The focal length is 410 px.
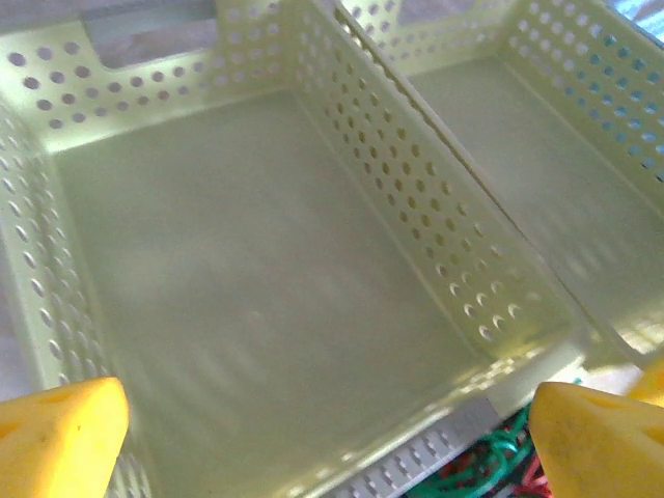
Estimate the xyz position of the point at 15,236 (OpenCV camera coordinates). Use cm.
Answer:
(-13.2, -0.7, 17.2)

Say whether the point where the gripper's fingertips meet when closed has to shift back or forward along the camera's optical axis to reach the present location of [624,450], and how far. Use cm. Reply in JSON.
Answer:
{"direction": "back", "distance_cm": 2.7}

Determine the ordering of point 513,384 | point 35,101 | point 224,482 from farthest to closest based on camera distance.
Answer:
1. point 35,101
2. point 224,482
3. point 513,384

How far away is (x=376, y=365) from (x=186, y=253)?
0.137 meters

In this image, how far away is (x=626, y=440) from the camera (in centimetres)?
6.7

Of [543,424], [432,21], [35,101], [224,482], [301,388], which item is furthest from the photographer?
[432,21]

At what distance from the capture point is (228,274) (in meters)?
0.257

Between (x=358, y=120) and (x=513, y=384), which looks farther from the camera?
(x=358, y=120)

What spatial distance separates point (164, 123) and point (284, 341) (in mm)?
194

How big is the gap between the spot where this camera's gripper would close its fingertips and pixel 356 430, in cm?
14.5

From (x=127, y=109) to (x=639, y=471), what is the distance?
33.4cm

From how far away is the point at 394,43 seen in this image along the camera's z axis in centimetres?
32.8

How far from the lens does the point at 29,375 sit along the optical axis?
0.473 ft

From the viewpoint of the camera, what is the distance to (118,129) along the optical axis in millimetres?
303

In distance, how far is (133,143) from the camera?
299 mm

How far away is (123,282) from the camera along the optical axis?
24.6 cm

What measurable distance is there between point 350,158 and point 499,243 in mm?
137

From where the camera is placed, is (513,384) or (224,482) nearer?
(513,384)

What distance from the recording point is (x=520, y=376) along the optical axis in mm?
163

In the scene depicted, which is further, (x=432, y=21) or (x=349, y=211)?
(x=432, y=21)

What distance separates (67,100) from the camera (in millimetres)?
268

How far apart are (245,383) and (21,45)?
0.234 meters

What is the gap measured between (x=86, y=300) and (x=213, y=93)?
185mm

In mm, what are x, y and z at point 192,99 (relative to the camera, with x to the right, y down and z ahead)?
(-103, -119, 315)

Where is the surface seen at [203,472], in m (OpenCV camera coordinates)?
(-0.061, 0.111, 0.204)

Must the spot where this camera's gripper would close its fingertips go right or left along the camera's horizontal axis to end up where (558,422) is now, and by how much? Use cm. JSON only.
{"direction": "right", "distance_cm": 4.8}

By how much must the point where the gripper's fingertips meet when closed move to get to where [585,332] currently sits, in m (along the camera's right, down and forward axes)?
(0.113, 0.001, 0.082)
